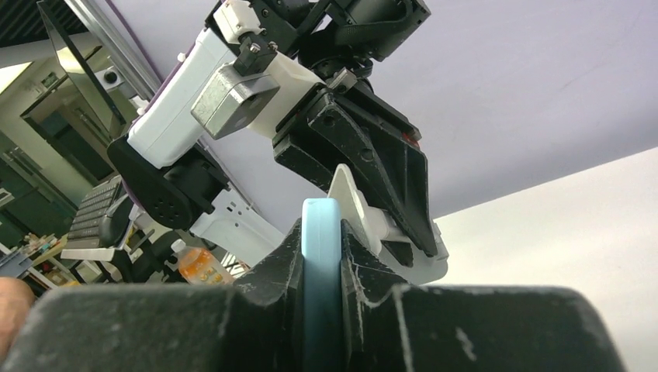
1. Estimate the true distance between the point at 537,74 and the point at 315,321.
roughly 64.0 centimeters
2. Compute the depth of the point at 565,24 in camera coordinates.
I'd say 52.4 centimeters.
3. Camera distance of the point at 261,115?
It's 22.7 centimeters away.
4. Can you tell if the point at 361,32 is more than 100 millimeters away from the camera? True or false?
true
